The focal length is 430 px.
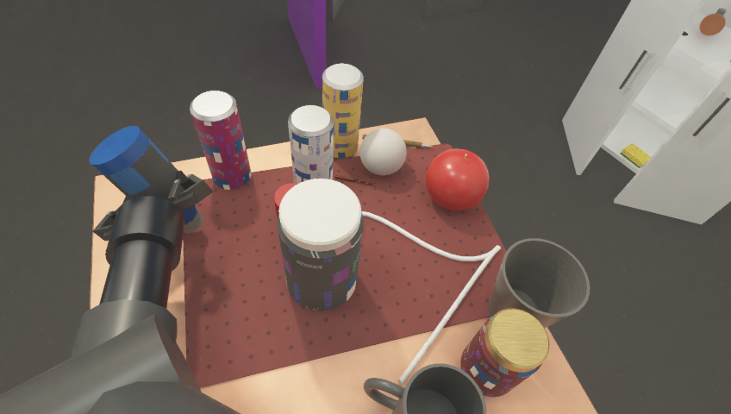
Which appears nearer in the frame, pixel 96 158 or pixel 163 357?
pixel 163 357

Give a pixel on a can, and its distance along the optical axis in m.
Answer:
[311,143], 0.500 m

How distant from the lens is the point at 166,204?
435mm

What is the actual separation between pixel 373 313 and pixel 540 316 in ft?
0.599

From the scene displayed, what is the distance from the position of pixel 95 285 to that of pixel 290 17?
185.7 centimetres

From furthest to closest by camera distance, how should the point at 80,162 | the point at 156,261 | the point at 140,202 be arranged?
the point at 80,162 > the point at 140,202 > the point at 156,261

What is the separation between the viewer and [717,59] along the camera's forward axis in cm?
135.0

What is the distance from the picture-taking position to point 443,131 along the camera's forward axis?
173.3 centimetres

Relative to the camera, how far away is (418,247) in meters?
0.568

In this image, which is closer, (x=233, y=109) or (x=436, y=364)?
(x=436, y=364)

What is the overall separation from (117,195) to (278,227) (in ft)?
0.999

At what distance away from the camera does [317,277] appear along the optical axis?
433mm

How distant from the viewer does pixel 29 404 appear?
26.6cm

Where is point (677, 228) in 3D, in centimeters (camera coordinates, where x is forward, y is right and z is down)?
(152.5, 110.0, 7.4)

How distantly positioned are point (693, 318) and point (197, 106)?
151.8cm

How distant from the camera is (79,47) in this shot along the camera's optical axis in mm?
1885

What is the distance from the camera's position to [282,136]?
65.04 inches

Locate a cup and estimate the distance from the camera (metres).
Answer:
(540,281), 0.510 metres

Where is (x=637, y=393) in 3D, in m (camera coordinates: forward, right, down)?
(1.175, 0.738, 0.506)

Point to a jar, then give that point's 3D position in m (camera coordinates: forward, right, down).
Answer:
(321, 242), at (0.389, -0.040, 0.032)
